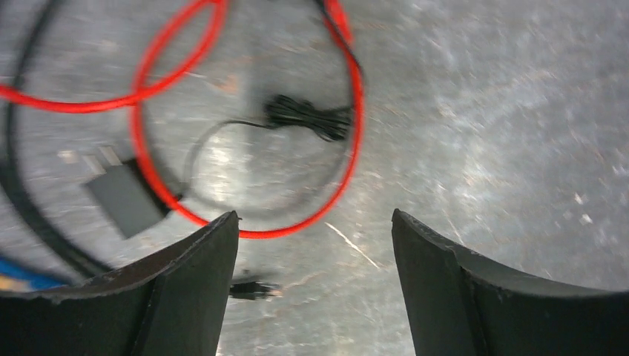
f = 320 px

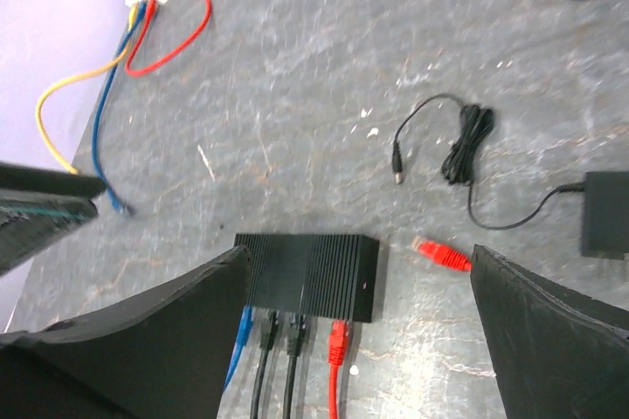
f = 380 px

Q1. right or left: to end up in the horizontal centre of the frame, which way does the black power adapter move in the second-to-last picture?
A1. right

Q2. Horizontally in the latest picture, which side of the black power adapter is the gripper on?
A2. left

